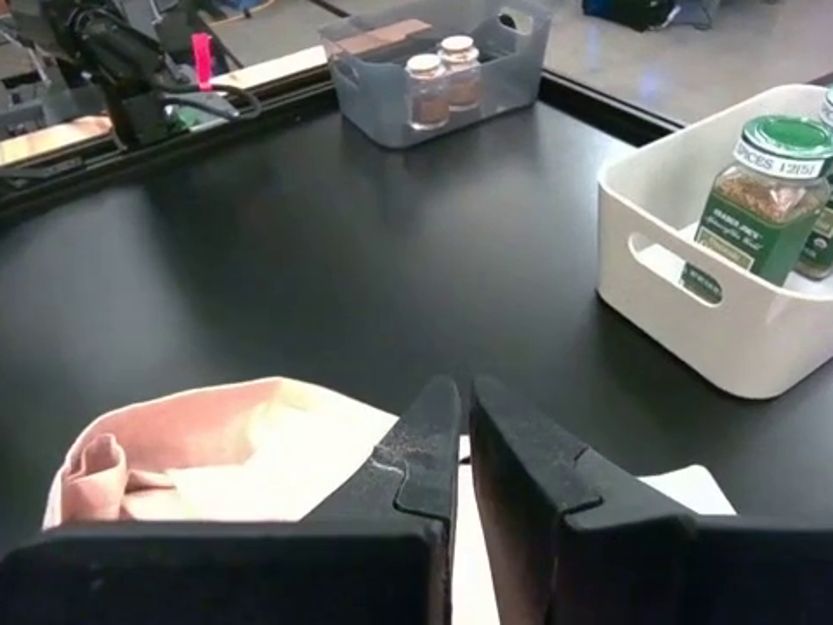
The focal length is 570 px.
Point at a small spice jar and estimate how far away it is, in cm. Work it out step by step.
Location: (459, 52)
Endpoints: (455, 37), (470, 108)
Size in pixels = sqrt((470 - 455)**2 + (108 - 37)**2) = 73 px
Physical size ~ 6.6 cm
Depth = focal length * physical size / size in pixels = 570 * 6.6 / 73 = 51.5 cm
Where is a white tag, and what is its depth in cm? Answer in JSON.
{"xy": [800, 171], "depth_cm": 26.2}
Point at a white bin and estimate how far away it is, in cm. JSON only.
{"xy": [755, 339], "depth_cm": 26.1}
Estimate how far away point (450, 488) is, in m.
0.065
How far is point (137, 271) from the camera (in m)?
0.422
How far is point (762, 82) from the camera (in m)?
2.391
